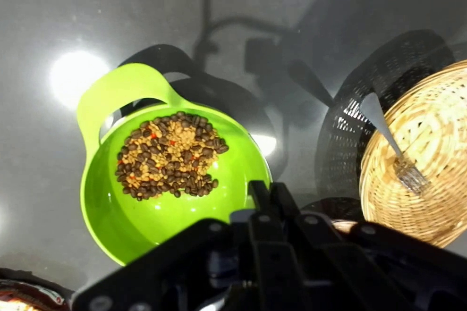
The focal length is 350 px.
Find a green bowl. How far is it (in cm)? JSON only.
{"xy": [132, 224], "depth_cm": 40.9}
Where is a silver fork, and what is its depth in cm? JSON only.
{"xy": [409, 175], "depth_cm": 43.6}
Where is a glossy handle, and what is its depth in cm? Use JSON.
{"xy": [134, 81], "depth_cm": 29.8}
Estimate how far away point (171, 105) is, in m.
0.302
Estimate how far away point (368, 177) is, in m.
0.389
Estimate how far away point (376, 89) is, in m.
0.409
